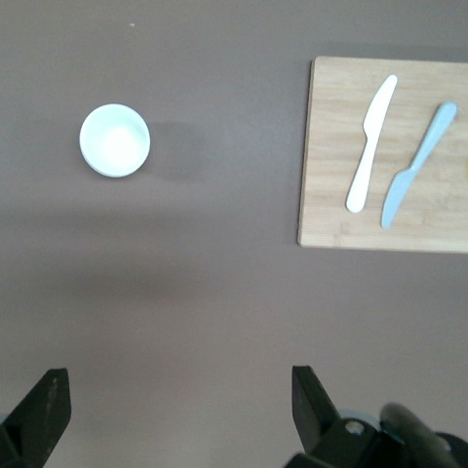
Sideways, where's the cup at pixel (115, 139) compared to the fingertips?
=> Around 9.0 centimetres left.
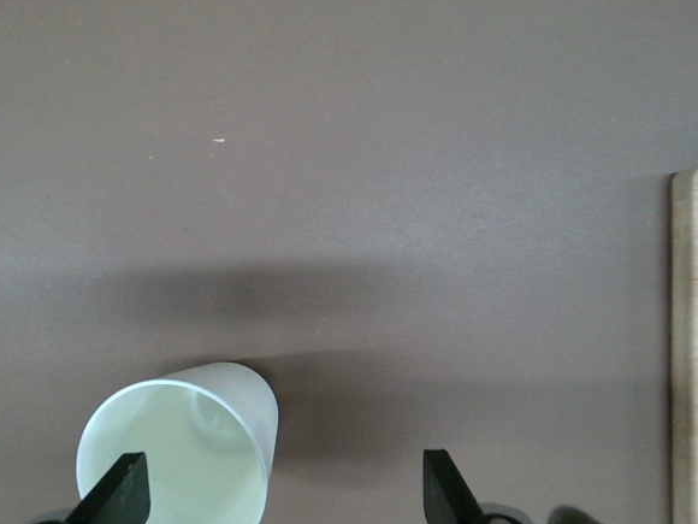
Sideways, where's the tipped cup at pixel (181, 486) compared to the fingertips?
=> Around 5.1 centimetres left.
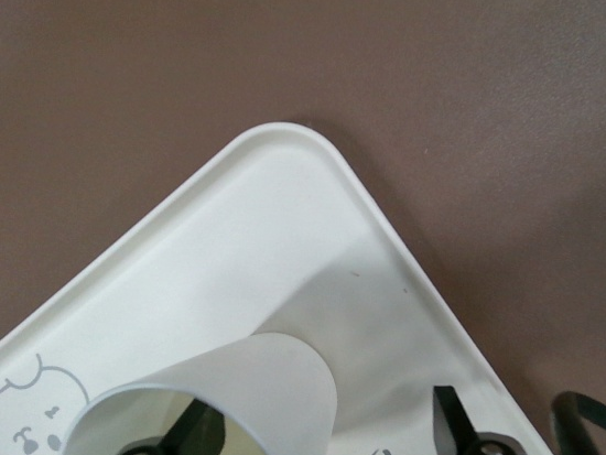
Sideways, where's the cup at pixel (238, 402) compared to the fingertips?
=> Around 2.4 centimetres left.
